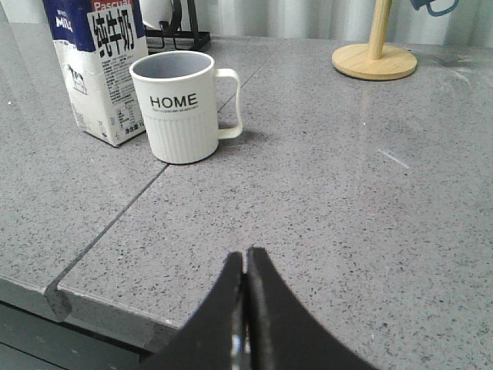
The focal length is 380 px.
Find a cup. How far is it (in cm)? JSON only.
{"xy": [173, 81], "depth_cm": 34.6}
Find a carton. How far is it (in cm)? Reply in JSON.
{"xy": [98, 35], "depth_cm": 37.2}
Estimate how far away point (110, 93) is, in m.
0.406
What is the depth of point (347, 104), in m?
0.500
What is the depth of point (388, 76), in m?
0.549
